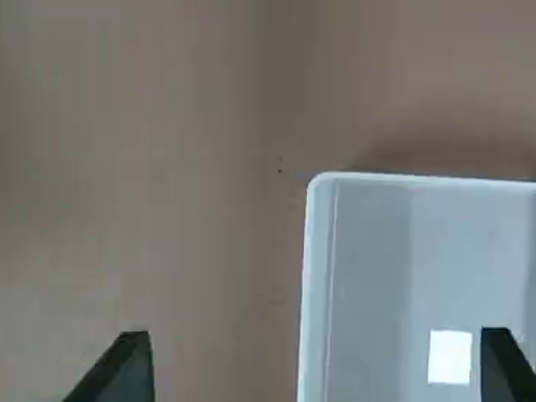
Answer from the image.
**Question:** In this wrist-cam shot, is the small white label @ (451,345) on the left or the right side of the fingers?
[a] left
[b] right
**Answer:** b

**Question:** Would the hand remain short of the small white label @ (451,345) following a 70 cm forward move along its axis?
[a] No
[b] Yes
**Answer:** a

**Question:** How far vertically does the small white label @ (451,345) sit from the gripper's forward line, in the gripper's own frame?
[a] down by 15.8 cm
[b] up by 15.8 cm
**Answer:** a

